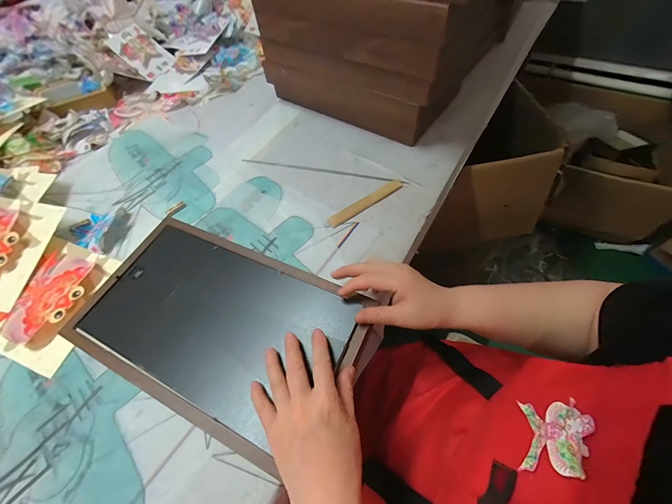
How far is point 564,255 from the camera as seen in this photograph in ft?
3.628

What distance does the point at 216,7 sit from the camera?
0.919 m

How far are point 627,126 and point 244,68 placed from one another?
1.491 meters

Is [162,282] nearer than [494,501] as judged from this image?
No

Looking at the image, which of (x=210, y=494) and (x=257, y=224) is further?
(x=257, y=224)

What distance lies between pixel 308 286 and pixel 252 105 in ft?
1.643

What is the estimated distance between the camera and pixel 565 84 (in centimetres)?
121.4

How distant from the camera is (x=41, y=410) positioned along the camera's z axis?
1.204ft

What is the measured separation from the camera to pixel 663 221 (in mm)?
1004

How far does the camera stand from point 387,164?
52.8 centimetres

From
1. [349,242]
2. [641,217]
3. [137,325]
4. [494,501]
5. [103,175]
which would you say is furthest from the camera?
[641,217]

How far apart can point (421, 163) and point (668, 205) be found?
99.9 centimetres

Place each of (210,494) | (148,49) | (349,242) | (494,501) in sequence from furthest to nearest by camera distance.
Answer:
(148,49)
(349,242)
(210,494)
(494,501)

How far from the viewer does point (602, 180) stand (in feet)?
3.104

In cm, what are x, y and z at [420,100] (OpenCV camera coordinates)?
(13.5, -24.0, 46.9)

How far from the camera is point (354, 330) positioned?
334 millimetres

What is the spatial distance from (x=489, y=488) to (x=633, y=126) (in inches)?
63.09

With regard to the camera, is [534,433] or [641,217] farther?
[641,217]

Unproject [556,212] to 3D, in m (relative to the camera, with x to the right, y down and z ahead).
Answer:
(0.840, -0.150, 1.123)

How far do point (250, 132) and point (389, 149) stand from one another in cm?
30.0

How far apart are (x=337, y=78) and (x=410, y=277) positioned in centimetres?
41.5

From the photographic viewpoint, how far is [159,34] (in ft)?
2.804

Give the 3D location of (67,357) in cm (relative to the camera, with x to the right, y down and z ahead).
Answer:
(-36.3, 14.3, 39.9)
